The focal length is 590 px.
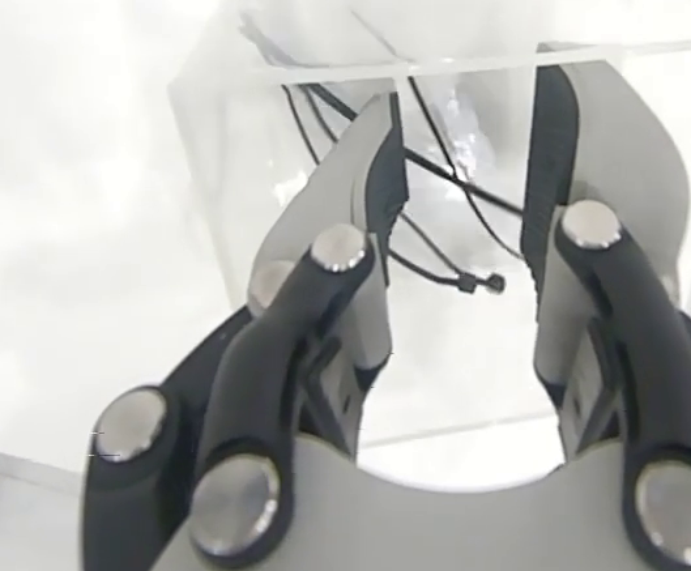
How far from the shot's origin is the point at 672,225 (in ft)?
0.276

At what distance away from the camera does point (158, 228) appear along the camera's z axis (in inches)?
6.13

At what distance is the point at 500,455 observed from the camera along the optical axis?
231 millimetres

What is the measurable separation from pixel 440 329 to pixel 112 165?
0.327ft

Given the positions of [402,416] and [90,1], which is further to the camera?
[402,416]

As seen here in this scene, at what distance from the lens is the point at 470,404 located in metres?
0.209

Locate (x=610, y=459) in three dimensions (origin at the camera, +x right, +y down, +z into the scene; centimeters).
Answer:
(2.9, 1.8, 6.8)

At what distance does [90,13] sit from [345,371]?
87 mm

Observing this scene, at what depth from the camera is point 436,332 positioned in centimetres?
18.5

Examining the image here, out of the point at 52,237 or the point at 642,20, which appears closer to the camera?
the point at 642,20

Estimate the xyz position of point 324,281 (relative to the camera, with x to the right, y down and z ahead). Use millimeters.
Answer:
(-2, -1, 87)

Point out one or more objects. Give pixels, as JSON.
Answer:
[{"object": "small clear box", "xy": [623, 11]}]

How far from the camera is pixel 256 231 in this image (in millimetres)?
156

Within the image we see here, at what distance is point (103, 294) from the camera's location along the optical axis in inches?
6.72

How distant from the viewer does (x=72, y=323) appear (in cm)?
17.7

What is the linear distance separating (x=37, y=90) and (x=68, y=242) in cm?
4.1

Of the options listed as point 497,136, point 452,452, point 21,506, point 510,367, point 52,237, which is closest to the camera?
point 497,136

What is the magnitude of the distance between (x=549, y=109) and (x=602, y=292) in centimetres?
4.3
